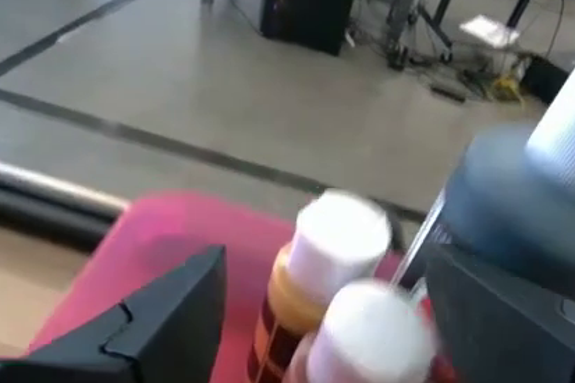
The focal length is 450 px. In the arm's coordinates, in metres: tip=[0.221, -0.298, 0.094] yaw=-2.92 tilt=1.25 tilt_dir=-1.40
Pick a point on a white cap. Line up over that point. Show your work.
White cap: pixel (372, 351)
Going straight down, the gripper lands at: (317, 327)
Gap right in the picture ≈ 0.008 m
Gap up in the picture ≈ -0.018 m
Picture right, in the arm's axes = (cos(yaw), sin(yaw)) = (cos(-2.92), sin(-2.92)) = (-0.976, -0.220)
Picture up, in the arm's axes = (-sin(yaw), cos(yaw)) = (0.220, -0.976)
Move = gap right · picture right + gap up · picture up = 0.008 · (-0.976, -0.220) + (-0.018) · (0.220, -0.976) = (-0.012, 0.016) m
New position = tip + move = (0.221, -0.298) + (-0.012, 0.016) = (0.209, -0.282) m
Distance to move = √((-0.012)² + 0.016²) = 0.02000 m
Lined up before moving (within 0.02 m)? 0.02000 ≥ 0.02, so no
